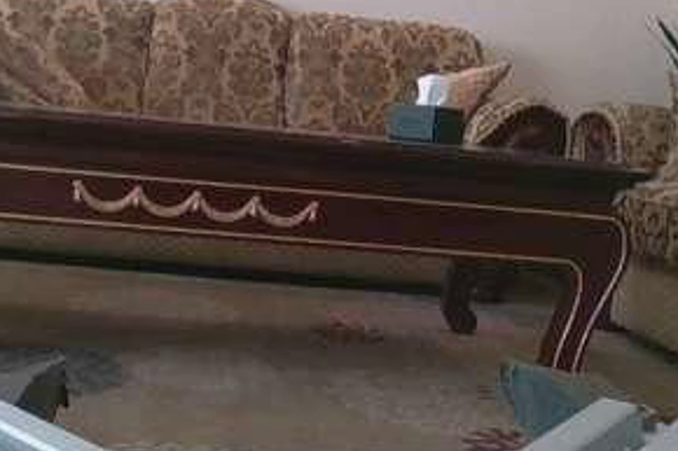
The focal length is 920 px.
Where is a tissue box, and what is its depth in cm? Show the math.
Position in the image: (421, 120)
Endpoints: (388, 120), (465, 127)
Size in pixels = √((465 - 388)² + (127 - 120)²) = 77 px
Real size ≈ 17.2 cm
Distance from the camera = focal length · real size / size in pixels = 920 · 17.2 / 77 = 205.5 cm
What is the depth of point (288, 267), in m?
2.89
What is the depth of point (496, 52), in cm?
384.5
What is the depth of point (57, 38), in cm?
343.1
